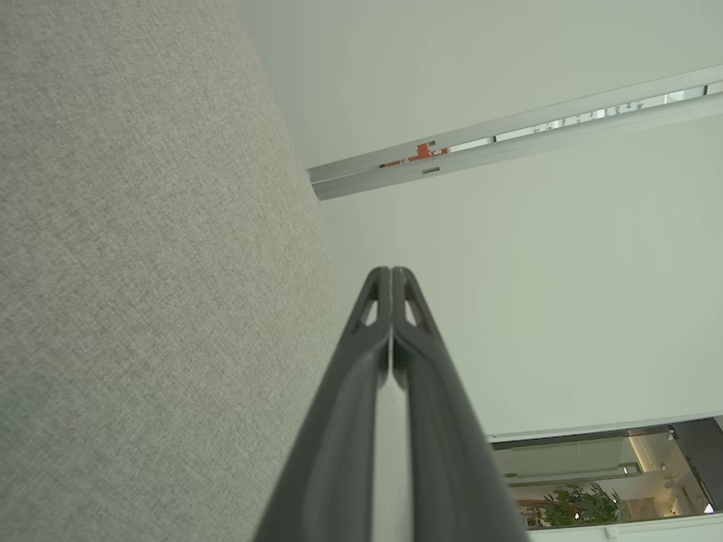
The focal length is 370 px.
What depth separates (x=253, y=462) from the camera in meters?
0.237

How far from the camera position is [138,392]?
0.173 meters

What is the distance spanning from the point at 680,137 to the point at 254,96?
762 mm

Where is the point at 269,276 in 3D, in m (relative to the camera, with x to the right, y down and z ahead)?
(-0.071, 0.004, 0.287)

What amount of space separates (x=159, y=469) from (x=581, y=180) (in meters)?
0.794

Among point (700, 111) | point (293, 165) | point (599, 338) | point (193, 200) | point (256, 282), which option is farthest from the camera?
point (599, 338)

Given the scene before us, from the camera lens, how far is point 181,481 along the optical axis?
0.188 meters

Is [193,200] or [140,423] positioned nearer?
[140,423]

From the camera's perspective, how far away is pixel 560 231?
0.766 metres

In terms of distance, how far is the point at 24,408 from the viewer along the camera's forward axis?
13.2 centimetres

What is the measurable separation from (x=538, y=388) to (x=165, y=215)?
113.1cm

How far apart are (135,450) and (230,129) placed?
0.707 feet

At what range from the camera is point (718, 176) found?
66.3cm

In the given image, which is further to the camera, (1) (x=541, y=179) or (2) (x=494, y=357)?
(2) (x=494, y=357)

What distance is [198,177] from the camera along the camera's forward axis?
231mm

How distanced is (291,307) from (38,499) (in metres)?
0.198

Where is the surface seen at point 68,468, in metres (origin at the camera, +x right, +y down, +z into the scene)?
(-0.112, 0.076, 0.143)

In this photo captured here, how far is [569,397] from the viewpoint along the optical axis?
42.23 inches

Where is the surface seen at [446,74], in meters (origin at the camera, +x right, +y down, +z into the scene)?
(0.148, -0.346, 0.620)

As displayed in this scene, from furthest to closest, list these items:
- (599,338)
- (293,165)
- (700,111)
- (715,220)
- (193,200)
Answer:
1. (599,338)
2. (715,220)
3. (700,111)
4. (293,165)
5. (193,200)

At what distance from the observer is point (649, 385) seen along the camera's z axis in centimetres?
101.3

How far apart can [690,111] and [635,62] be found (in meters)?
0.152

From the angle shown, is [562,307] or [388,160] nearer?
[388,160]
